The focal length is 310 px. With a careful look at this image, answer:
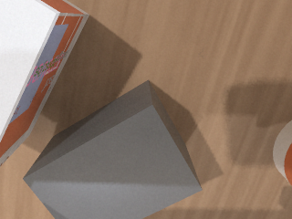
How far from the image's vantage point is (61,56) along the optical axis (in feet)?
0.465

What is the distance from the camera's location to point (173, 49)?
0.164m

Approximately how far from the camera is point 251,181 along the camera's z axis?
0.185m

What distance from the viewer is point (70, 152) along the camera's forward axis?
0.122 metres

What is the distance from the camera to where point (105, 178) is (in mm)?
126

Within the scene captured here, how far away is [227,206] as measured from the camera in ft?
0.620
